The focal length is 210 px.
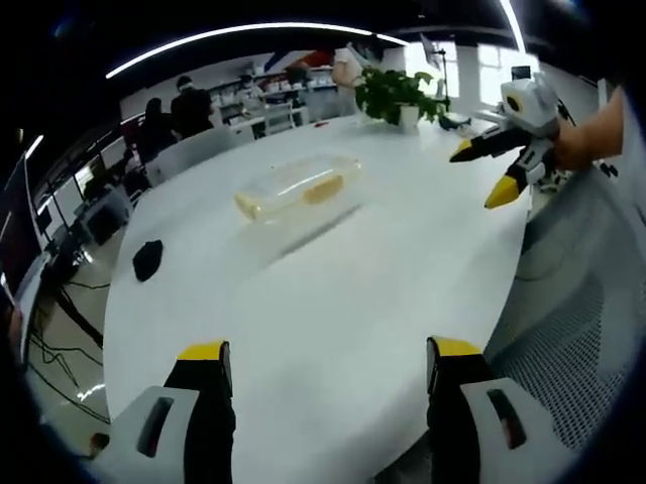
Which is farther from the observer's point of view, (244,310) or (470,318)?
(244,310)

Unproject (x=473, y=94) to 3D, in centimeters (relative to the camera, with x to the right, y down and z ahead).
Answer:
(343.1, -349.1, 323.3)

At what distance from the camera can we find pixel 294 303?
21.6 centimetres

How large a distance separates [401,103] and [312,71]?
4.665 meters

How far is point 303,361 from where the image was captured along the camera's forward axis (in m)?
0.166

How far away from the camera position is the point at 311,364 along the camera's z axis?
16.3 centimetres

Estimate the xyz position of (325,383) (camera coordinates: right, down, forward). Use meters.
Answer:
(-0.002, 0.116, 0.148)

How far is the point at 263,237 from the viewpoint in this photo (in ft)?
1.018

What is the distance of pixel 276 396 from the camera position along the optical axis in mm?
141

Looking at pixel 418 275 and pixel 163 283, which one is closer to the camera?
pixel 418 275

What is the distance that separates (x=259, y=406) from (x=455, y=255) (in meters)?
0.267

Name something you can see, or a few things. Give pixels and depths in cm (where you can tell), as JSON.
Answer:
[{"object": "white table", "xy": [332, 303], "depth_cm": 21.1}, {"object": "clear plastic food container", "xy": [300, 187]}, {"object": "potted plant", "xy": [397, 97], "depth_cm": 64.6}]

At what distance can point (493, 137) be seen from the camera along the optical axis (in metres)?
0.215

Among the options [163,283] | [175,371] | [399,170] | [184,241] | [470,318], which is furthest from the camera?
[399,170]

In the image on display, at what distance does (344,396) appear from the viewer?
0.450 feet

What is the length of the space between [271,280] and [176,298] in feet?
0.478

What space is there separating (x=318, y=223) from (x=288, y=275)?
10.5 cm

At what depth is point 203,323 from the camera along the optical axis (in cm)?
20.2
